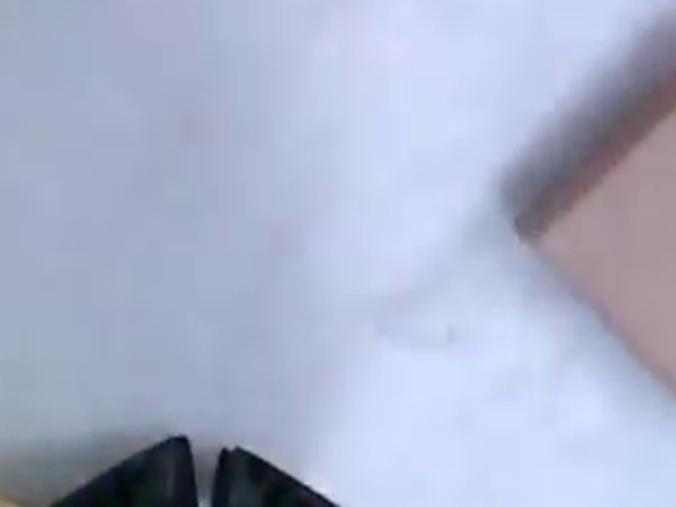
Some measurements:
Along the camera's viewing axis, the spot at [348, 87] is 11.0cm out.
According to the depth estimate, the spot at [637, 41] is 11.4cm from the camera.
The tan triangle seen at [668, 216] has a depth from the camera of 11.2cm.
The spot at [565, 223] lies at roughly 11.2cm from the camera.
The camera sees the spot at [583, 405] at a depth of 12.1cm.
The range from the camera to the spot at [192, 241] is 11.1cm.
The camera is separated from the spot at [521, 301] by 11.7cm.
